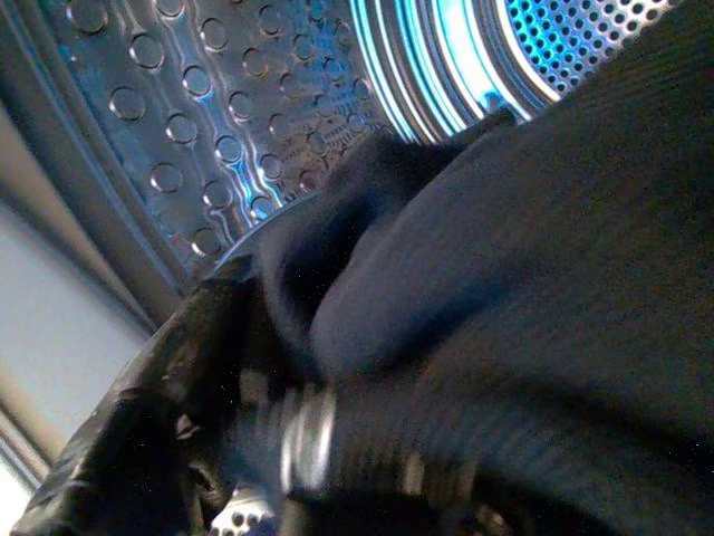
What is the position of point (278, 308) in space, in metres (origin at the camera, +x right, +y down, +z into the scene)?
(-0.012, 0.007, 0.069)

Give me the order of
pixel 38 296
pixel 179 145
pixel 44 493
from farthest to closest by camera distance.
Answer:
pixel 179 145
pixel 38 296
pixel 44 493

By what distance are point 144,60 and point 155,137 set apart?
0.05 metres

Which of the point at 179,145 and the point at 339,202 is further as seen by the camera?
the point at 179,145

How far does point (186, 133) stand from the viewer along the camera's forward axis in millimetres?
311

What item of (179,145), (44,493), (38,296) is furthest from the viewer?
(179,145)

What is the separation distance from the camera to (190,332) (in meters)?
0.07

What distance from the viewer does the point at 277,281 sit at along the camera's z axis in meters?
0.07

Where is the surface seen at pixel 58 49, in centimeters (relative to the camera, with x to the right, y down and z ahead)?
(-17.1, -12.3, 25.6)

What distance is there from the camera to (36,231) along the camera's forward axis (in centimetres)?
23.3

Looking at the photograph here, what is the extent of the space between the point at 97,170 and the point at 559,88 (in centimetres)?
45.3

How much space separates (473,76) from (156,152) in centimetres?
34.2

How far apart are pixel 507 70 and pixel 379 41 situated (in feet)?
0.47

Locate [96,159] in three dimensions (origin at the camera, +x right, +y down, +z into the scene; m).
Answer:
(-0.162, -0.065, 0.278)

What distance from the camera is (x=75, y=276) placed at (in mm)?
239

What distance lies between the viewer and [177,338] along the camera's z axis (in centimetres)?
6.4

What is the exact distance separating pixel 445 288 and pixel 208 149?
0.993 feet

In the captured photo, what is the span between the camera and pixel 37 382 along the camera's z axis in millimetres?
214

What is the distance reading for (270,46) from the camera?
0.35 m

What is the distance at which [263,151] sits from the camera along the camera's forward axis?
351mm

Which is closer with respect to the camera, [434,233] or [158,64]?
[434,233]

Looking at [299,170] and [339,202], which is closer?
[339,202]

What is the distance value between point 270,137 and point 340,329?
1.056ft
